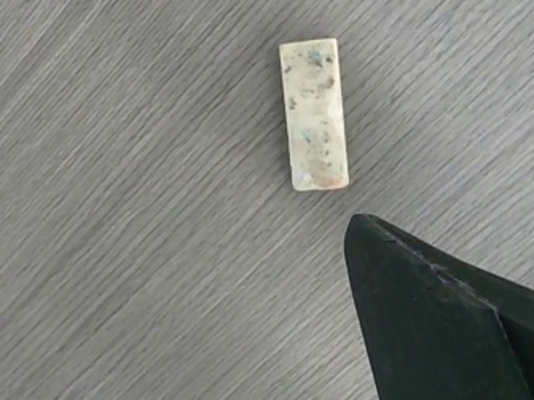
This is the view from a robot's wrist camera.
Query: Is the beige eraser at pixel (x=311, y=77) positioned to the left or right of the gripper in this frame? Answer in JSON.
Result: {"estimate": "right"}
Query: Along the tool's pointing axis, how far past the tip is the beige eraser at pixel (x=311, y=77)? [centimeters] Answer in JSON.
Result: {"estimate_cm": 7.7}
